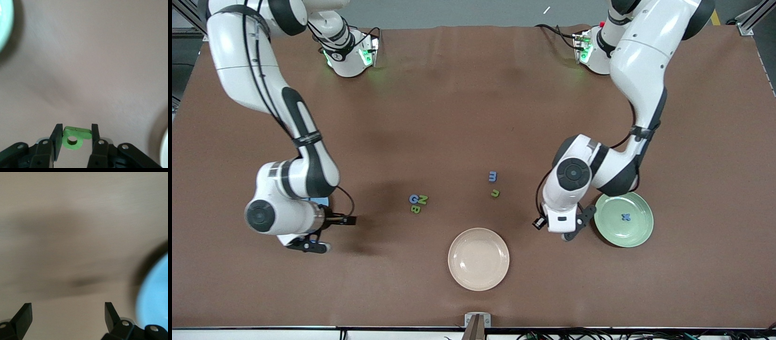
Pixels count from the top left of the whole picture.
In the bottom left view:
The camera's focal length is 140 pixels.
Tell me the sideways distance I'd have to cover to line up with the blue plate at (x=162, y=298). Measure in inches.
Measured sideways from the fingers, the position of the blue plate at (x=162, y=298) is 5.6 inches right.
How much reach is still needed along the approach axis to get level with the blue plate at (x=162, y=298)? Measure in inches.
The along-axis distance from the fingertips to the blue plate at (x=162, y=298) works out to 1.6 inches.
